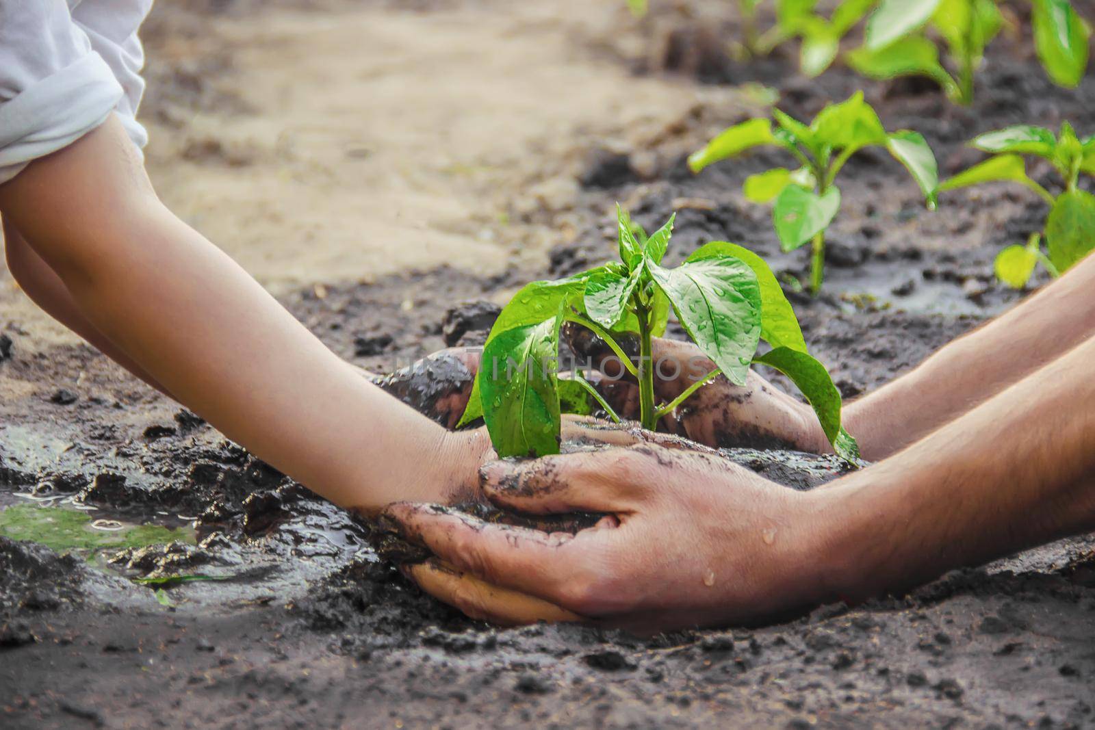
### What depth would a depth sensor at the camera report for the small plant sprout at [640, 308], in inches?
26.8

